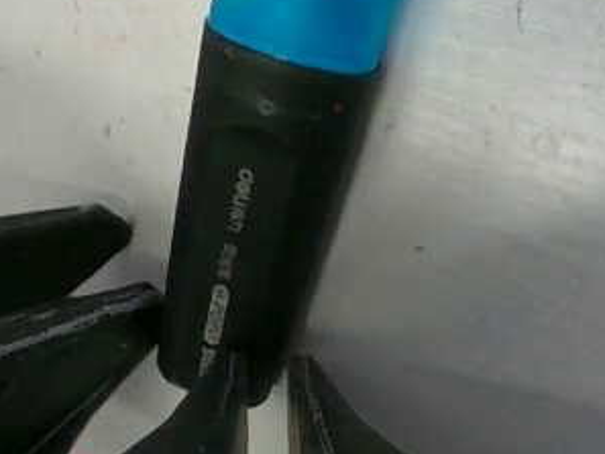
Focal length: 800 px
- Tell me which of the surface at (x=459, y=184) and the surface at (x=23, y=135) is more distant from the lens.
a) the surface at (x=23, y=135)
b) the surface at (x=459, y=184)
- a) the surface at (x=23, y=135)
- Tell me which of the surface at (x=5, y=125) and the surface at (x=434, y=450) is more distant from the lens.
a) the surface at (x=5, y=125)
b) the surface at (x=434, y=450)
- a) the surface at (x=5, y=125)
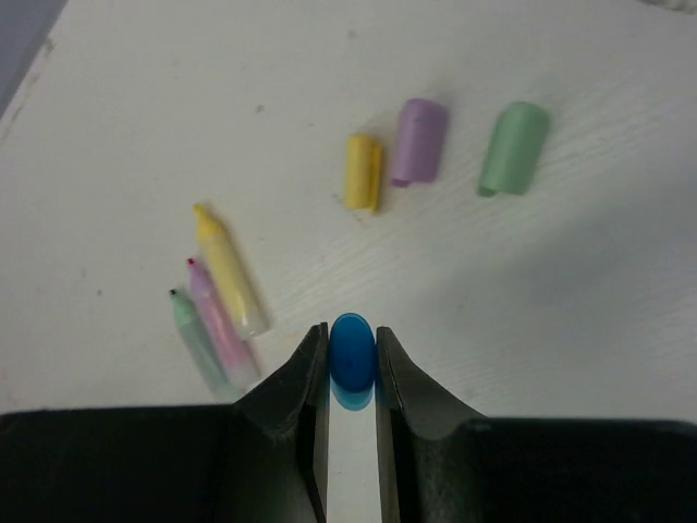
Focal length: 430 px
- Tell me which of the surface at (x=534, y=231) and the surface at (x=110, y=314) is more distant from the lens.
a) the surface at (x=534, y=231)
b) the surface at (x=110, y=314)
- b) the surface at (x=110, y=314)
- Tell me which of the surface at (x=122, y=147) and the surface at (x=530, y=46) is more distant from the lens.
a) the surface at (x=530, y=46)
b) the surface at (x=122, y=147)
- b) the surface at (x=122, y=147)
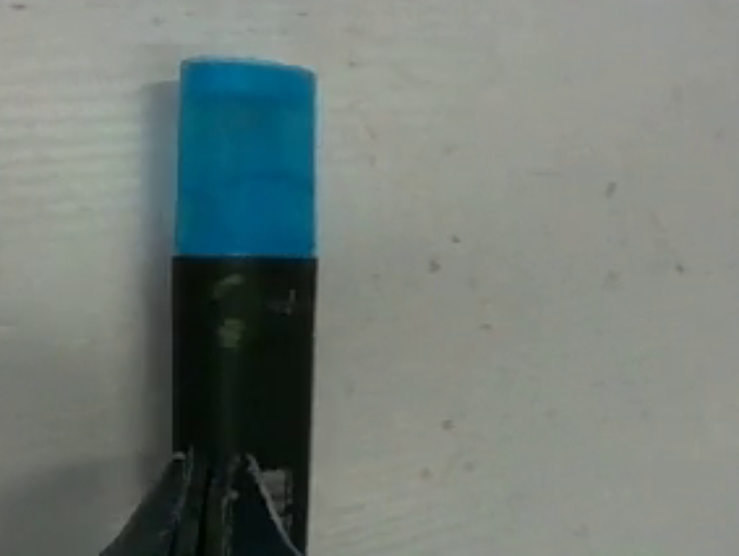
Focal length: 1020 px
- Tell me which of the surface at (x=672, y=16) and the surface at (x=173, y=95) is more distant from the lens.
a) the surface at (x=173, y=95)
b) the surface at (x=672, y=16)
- b) the surface at (x=672, y=16)
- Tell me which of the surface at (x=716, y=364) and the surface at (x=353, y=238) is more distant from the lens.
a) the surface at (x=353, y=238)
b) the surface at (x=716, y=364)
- b) the surface at (x=716, y=364)
